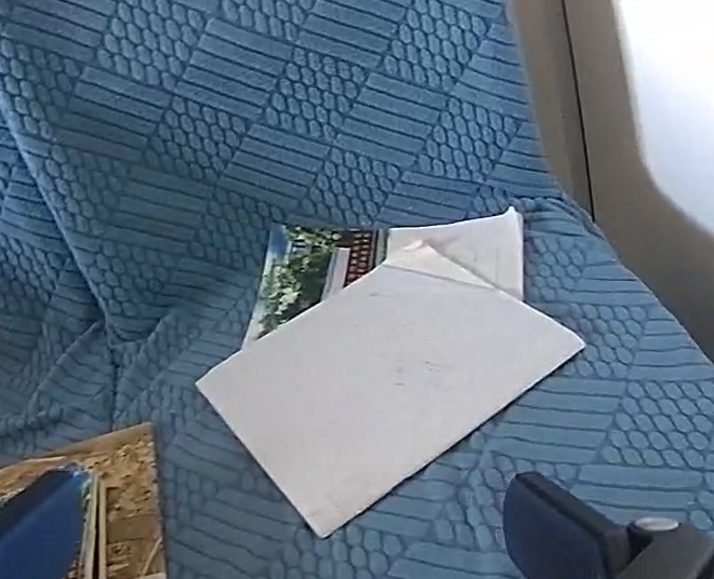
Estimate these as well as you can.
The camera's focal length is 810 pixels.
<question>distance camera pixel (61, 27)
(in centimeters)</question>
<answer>About 49.2 cm from the camera.</answer>
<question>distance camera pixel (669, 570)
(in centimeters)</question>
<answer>Maybe 8.2 cm.</answer>
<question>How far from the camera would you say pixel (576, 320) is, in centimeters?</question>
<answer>Approximately 48.4 cm.</answer>
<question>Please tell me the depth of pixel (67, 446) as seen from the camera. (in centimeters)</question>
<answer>It's 52.2 cm away.</answer>
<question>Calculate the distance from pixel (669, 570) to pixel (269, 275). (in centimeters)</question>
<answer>About 52.0 cm.</answer>
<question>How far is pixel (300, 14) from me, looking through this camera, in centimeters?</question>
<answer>I'd say 51.4 cm.</answer>
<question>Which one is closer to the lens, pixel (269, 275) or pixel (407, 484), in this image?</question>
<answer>Pixel (407, 484), it seems.</answer>
